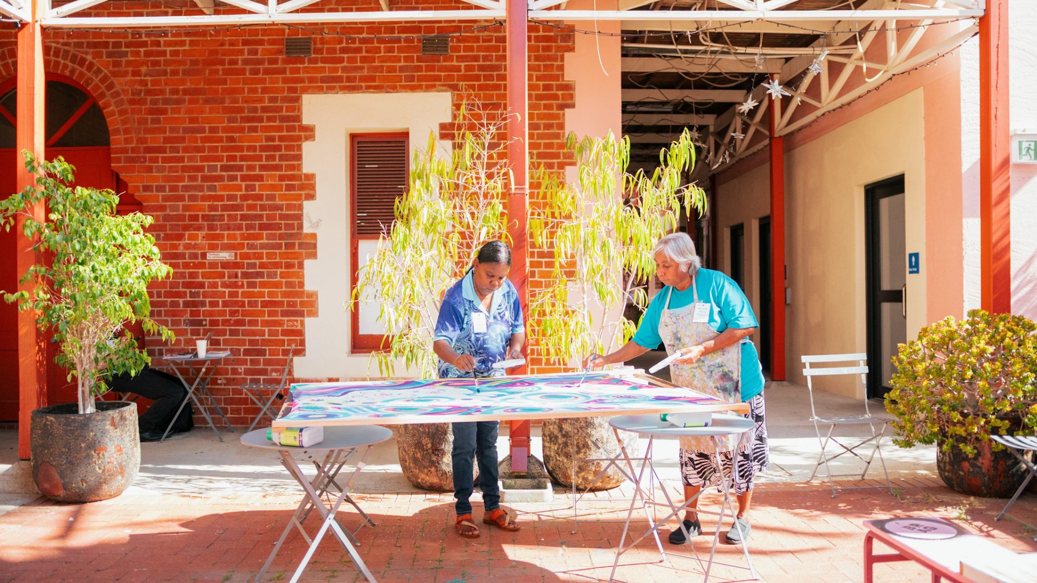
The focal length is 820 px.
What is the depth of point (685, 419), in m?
3.41
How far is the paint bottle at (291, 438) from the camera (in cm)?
315.4
